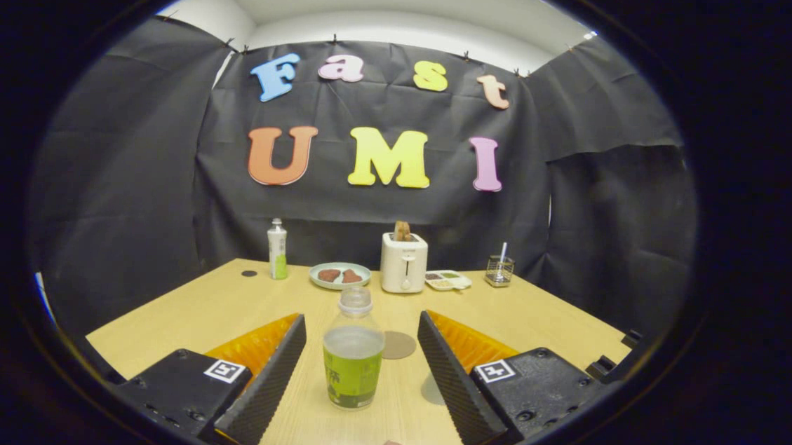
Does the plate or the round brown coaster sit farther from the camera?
The plate.
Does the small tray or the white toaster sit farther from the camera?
The small tray.
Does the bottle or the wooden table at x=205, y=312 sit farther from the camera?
The wooden table.
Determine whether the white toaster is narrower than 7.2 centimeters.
No.
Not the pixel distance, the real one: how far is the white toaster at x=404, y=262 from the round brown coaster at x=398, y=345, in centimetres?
About 28.9 centimeters.
